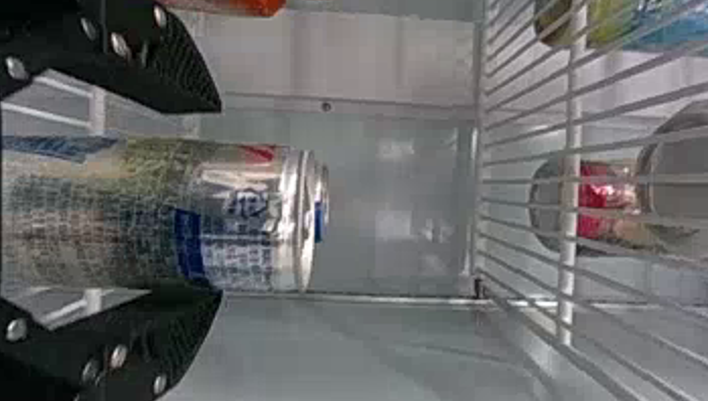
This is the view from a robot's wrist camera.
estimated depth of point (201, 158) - 6 inches
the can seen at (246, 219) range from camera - 5 inches
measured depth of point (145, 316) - 5 inches
